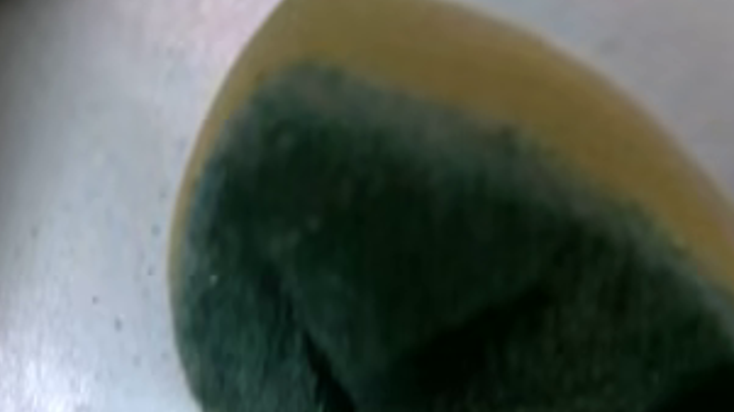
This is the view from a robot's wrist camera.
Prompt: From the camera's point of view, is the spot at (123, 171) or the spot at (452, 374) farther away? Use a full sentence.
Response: Of the pair the spot at (452, 374) and the spot at (123, 171), the one farther out is the spot at (123, 171).

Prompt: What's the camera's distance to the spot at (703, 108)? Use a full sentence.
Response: The depth of the spot at (703, 108) is 16.0 cm.

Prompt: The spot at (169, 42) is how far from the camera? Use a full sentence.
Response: Looking through the camera, the spot at (169, 42) is about 14.8 cm away.

